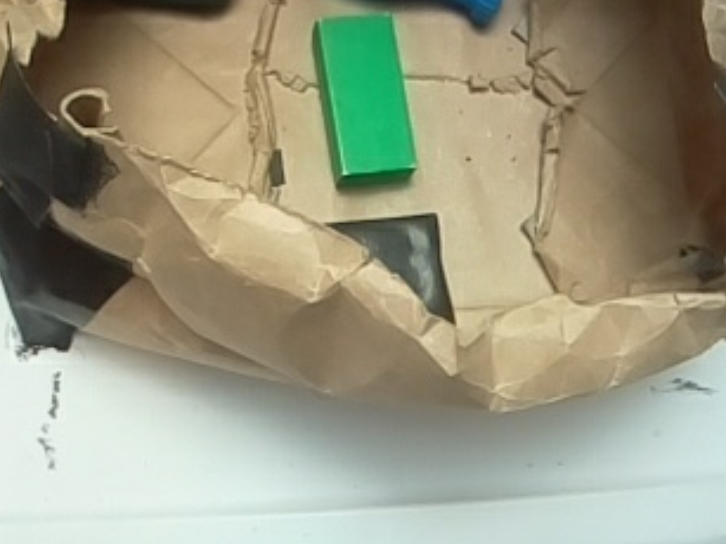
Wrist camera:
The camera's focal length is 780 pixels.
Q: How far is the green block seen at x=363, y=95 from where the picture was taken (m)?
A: 0.290 metres
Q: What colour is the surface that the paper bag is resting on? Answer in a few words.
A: White
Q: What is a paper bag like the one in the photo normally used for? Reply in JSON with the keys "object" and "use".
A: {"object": "paper bag", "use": "carrying or holding items such as groceries"}
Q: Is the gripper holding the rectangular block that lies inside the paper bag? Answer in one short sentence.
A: No, the gripper isn't holding the block.
